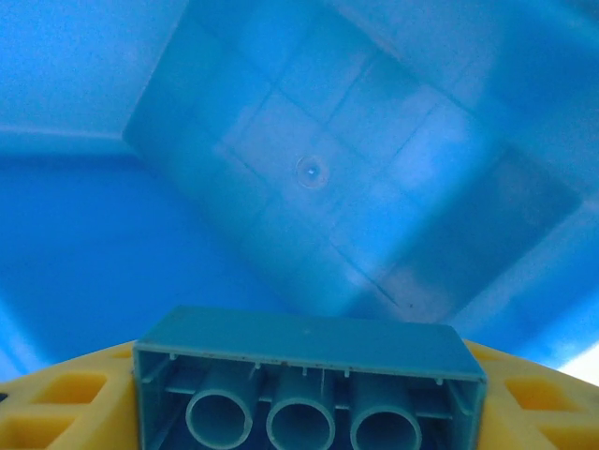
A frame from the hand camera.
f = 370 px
Question: closer one? the point at (596, 223) / the point at (212, 93)
Answer: the point at (596, 223)

Question: Could you check if the point at (532, 237) is closer to the camera than 9 cm?
Answer: no

Question: How much distance separates the camera from the point at (299, 188), in centimetres?
Answer: 18.5 cm

Question: Along the viewing direction, how far away is the point at (179, 172), in centimetres?
Answer: 21.2 cm

Question: What distance is the point at (255, 28) from the camera at, in centimetres?
Answer: 18.0 cm

